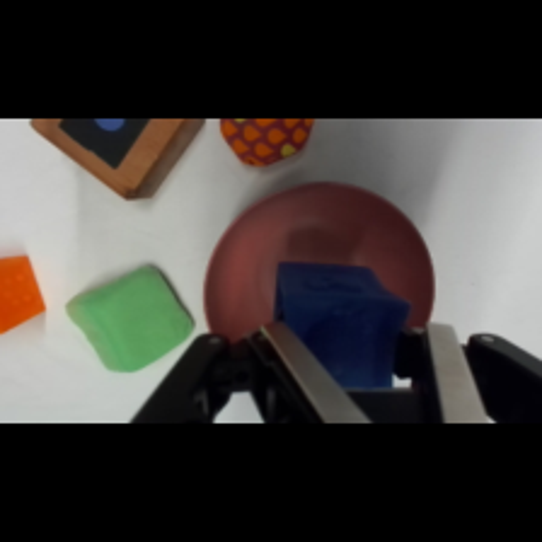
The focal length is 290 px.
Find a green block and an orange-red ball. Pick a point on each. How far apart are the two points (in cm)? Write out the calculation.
Green block: pixel (131, 318), depth: about 25.1 cm
Orange-red ball: pixel (267, 136), depth: about 20.6 cm
Gap in the image plane: about 17.8 cm
Depth gap = 25.1 - 20.6 = 4.5 cm
Total distance = sqrt(gap in the image plane^2 + depth gap^2) = sqrt(17.8^2 + 4.5^2) = 18.4 cm
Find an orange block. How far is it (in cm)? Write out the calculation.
Pixel: (18, 291)
Edge pixels: (22, 255), (22, 323)
Size in the image = 323 - 255 = 68 px
Real size: about 6.2 cm
Depth = focal length * real size / size in the image = 290 * 6.2 / 68 = 26.4 cm
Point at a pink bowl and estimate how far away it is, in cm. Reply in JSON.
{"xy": [255, 248], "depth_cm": 26.2}
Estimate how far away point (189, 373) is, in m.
0.091
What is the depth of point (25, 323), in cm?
29.2
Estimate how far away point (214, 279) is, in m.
0.228
